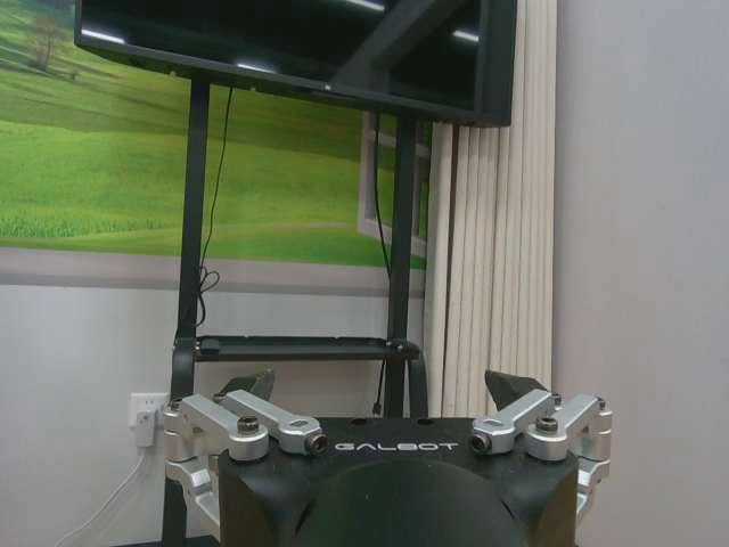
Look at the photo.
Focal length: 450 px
the surface at (587, 25) distance from lens: 1191mm
the surface at (229, 239) depth estimate: 1141mm
camera-nearest of the surface at (647, 451) and the surface at (423, 139): The surface at (647, 451)
the surface at (630, 323) camera distance: 1057mm
range to the surface at (594, 337): 1153mm
the surface at (66, 507) depth value: 1042mm
d(the surface at (647, 451), the surface at (587, 25)): 1096mm
